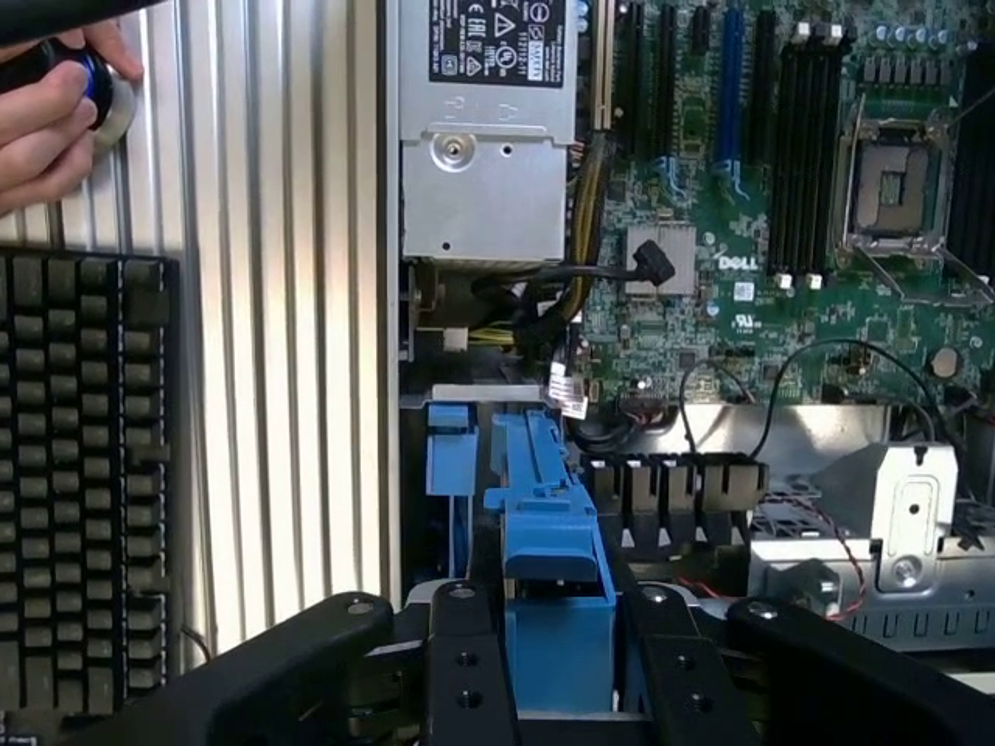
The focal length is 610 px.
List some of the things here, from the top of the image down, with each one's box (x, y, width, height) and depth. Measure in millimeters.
- green motherboard: [578, 0, 417, 403], 391 mm
- silver power supply: [400, 0, 177, 264], 228 mm
- black cable connector: [633, 241, 43, 47], 329 mm
- black keyboard: [0, 250, 176, 466], 357 mm
- blue plastic drive bracket: [426, 404, 53, 173], 257 mm

